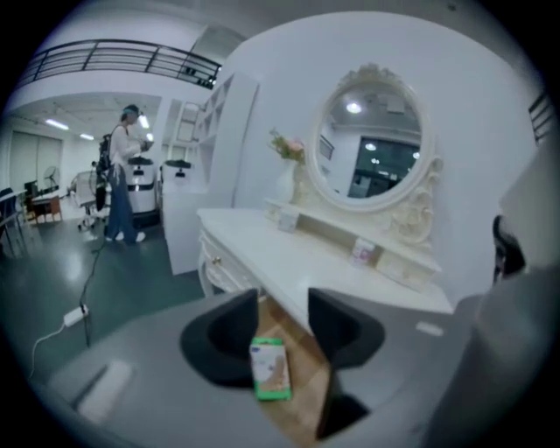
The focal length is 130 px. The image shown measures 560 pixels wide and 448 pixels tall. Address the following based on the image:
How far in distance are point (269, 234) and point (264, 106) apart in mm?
1043

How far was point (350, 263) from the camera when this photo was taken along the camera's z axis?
0.356 metres

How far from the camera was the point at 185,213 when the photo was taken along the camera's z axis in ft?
2.993

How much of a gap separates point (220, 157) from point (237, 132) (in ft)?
0.866

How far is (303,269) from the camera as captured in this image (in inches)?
11.71

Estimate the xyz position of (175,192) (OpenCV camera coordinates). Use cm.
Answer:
(-77.6, -23.0, 80.7)

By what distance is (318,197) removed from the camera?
1.876 feet

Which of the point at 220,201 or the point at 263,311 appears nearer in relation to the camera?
the point at 263,311

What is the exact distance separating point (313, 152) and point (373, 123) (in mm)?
295

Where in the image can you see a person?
(122, 178)

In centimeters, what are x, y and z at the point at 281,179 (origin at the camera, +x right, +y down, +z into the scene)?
(0.2, -20.5, 59.0)

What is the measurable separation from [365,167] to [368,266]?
1.245 feet

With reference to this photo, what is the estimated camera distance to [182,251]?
0.981 metres

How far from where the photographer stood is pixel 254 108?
0.921m

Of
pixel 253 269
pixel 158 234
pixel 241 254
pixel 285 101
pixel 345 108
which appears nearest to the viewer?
pixel 253 269

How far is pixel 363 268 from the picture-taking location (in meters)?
0.344

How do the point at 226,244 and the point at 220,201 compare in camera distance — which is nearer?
the point at 226,244

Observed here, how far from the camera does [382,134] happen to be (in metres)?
0.388
